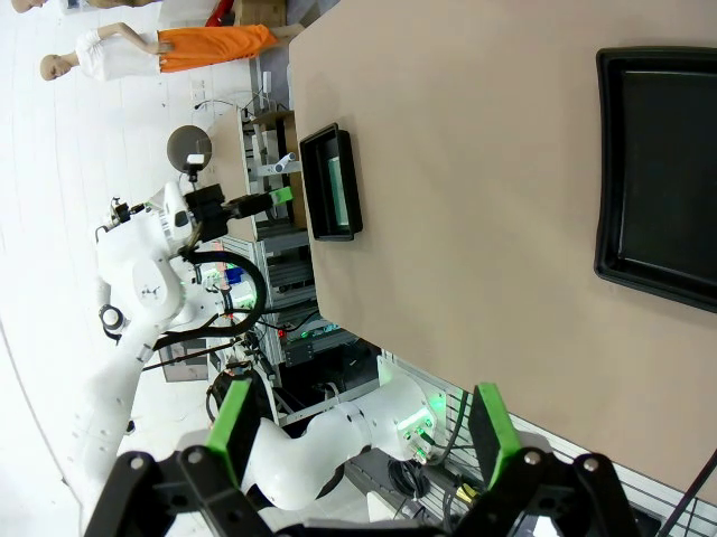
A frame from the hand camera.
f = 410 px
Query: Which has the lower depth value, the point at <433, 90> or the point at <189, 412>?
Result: point at <433, 90>
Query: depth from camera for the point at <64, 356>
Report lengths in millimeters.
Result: 2563
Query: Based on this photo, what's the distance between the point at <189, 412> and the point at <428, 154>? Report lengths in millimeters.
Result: 3083
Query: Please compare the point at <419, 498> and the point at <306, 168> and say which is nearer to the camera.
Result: point at <306, 168>
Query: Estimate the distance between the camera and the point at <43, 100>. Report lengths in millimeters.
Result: 2153
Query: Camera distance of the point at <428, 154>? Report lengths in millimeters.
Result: 481
